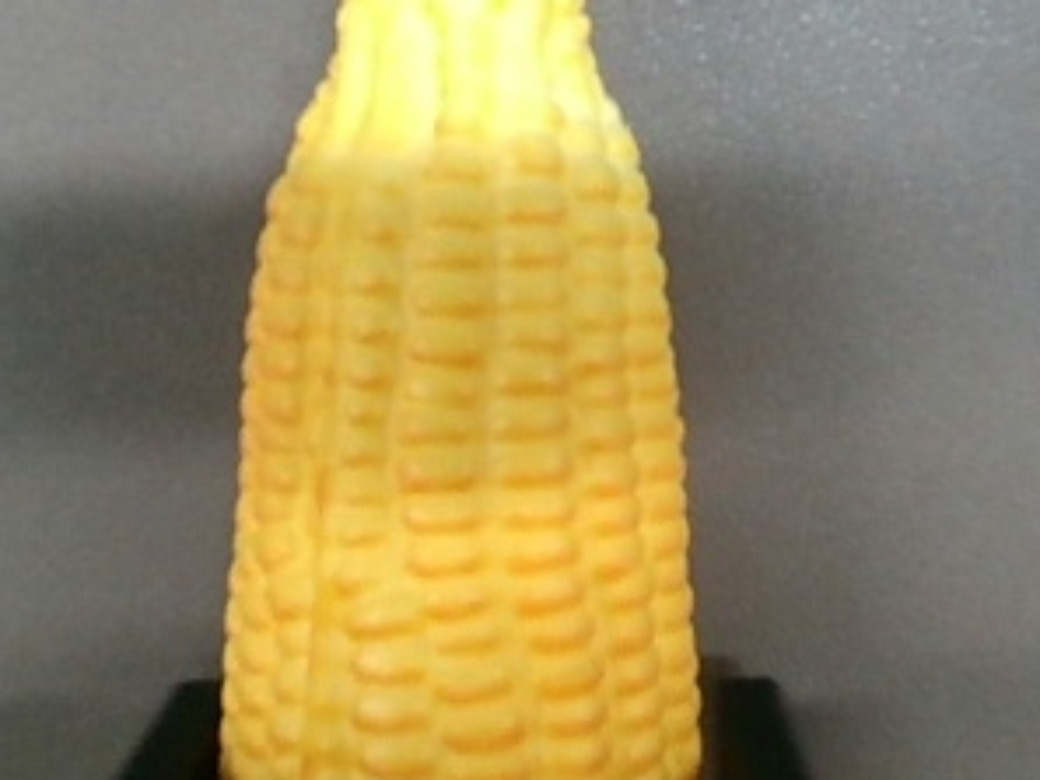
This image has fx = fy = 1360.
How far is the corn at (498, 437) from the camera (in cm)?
13.0
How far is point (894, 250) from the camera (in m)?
0.147
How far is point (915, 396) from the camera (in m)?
0.149
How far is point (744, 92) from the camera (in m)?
0.146
